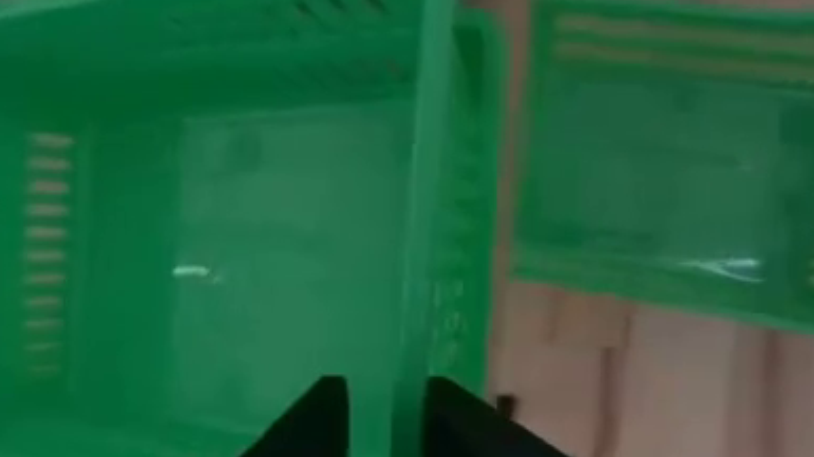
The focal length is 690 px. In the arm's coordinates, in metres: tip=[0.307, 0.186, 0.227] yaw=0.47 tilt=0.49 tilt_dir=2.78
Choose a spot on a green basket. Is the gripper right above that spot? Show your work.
Green basket: pixel (734, 132)
Where the gripper would land: (517, 337)
Offset right in the image ~ 0.092 m
Offset up in the image ~ 0.090 m
Image right, in the arm's axes = (cos(yaw), sin(yaw)) = (cos(0.47), sin(0.47)) = (0.892, 0.453)
Image up, in the arm's axes = (-sin(yaw), cos(yaw)) = (-0.453, 0.892)
Move = offset right * image right + offset up * image up = 0.092 * (0.892, 0.453) + 0.090 * (-0.453, 0.892) = (0.041, 0.122) m
Target = tip + move = (0.307, 0.186) + (0.041, 0.122) = (0.348, 0.308) m
Distance to move = sqrt(0.041**2 + 0.122**2) = 0.129 m
Lined up (within 0.02 m)? 0.129 >= 0.02, so no
